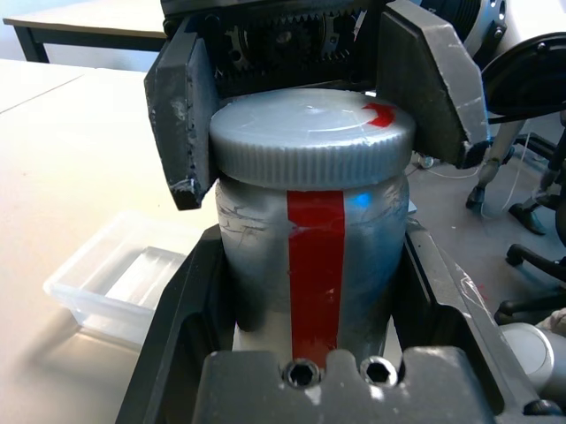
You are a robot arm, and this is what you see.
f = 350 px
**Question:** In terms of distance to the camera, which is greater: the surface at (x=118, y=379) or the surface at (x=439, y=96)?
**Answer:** The surface at (x=118, y=379)

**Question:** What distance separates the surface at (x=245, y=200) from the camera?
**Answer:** 8.8cm

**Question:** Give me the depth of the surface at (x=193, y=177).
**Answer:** 7.4cm

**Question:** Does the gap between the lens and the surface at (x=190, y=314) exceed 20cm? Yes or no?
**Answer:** No

